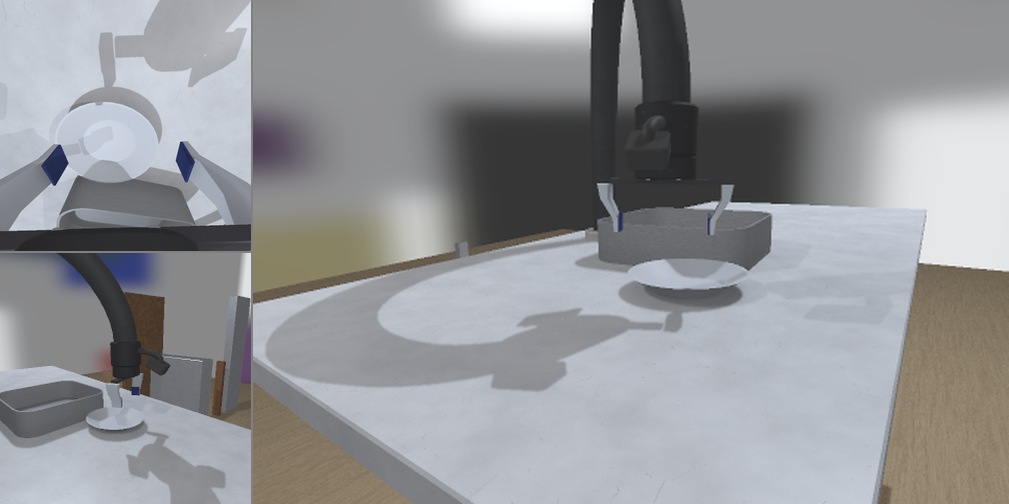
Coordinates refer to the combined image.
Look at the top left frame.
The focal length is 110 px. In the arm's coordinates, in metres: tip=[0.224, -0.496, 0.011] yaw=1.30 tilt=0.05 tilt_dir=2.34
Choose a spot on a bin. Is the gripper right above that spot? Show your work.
Bin: at (124, 203)
Going straight down, the gripper lands at: (123, 118)
Gap right in the picture ≈ -0.005 m
Gap up in the picture ≈ -0.143 m
Picture right, in the arm's axes = (cos(yaw), sin(yaw)) = (cos(1.30), sin(1.30)) = (0.267, 0.964)
Picture up, in the arm's axes = (-sin(yaw), cos(yaw)) = (-0.964, 0.267)
Move = gap right × picture right + gap up × picture up = -0.005 × (0.267, 0.964) + (-0.143) × (-0.964, 0.267) = (0.137, -0.043) m
Target = tip + move = (0.224, -0.496) + (0.137, -0.043) = (0.361, -0.539) m
Length of the move = √(0.137² + (-0.043)²) = 0.144 m
Lined up (within 0.02 m)? 0.144 ≥ 0.02, so no
